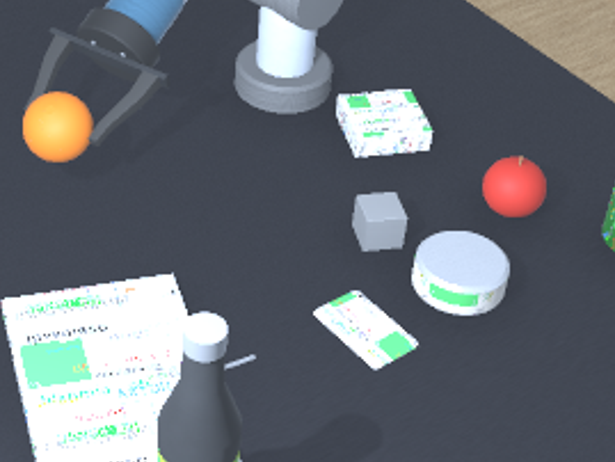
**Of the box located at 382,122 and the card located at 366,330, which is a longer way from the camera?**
the box

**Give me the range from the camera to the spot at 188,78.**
1.54 m

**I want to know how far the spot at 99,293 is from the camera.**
1.25 m

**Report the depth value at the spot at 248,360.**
1.23 m

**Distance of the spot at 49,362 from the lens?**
1.18 m

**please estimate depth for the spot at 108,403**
1.16 m

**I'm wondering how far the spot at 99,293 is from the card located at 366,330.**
0.24 m

